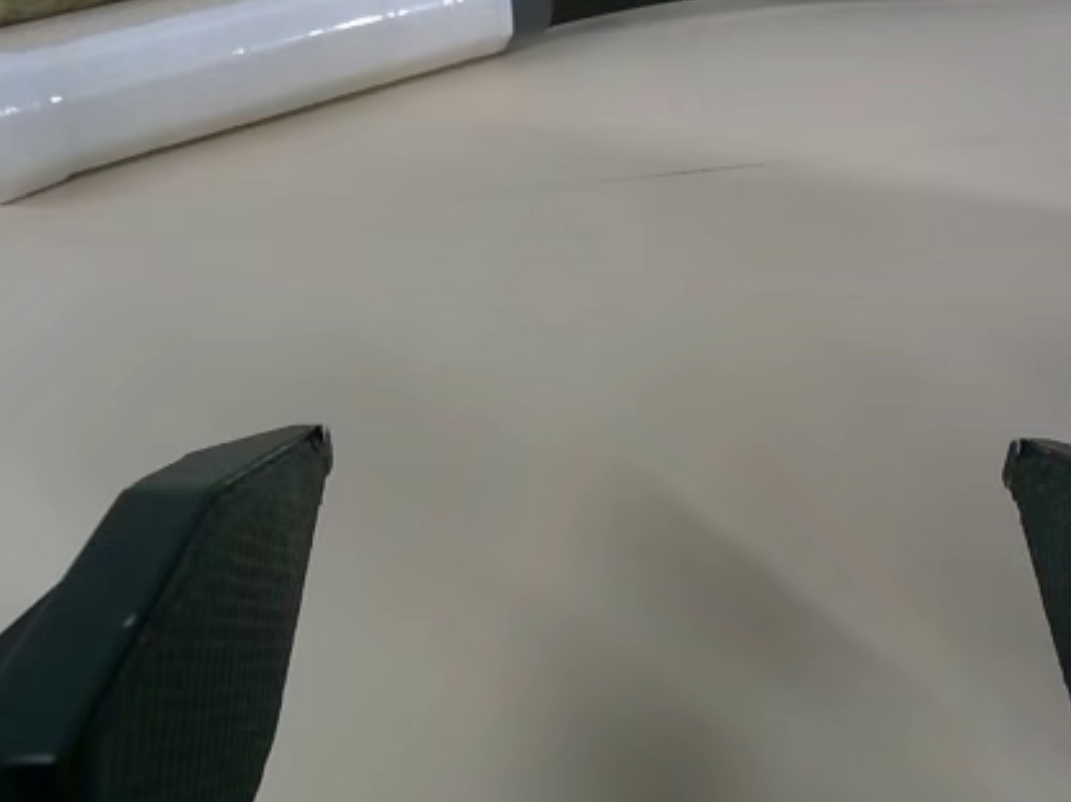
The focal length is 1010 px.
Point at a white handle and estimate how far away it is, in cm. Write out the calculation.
Pixel: (226, 57)
Endpoints: (232, 2), (263, 121)
Size in pixels = √((263 - 232)² + (121 - 2)²) = 123 px
Actual size ≈ 3.1 cm
Depth = focal length × actual size / size in pixels = 1010 × 3.1 / 123 = 25.5 cm
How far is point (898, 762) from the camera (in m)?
0.12
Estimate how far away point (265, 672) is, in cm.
8.3
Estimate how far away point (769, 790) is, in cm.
11.5
